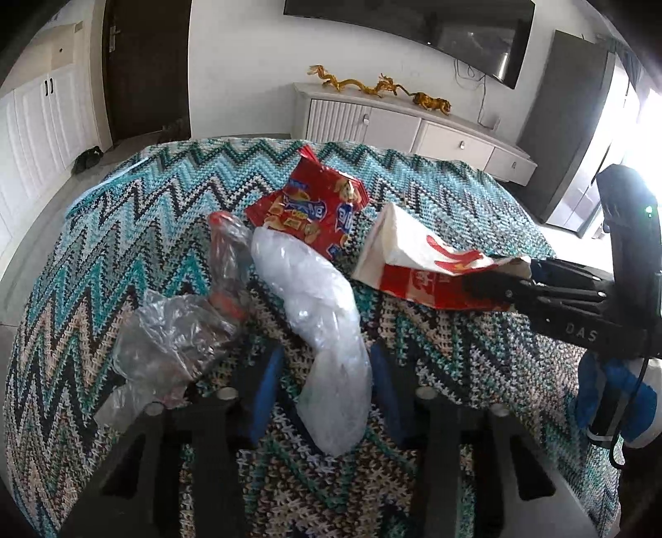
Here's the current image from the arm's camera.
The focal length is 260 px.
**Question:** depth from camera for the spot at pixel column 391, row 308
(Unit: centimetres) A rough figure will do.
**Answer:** 15cm

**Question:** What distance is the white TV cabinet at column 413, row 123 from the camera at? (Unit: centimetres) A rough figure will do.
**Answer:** 108cm

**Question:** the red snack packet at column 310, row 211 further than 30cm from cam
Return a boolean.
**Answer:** False

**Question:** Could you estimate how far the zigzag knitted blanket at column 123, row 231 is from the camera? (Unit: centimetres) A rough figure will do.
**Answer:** 16cm

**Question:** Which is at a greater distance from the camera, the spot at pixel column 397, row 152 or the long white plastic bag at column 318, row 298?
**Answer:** The spot at pixel column 397, row 152

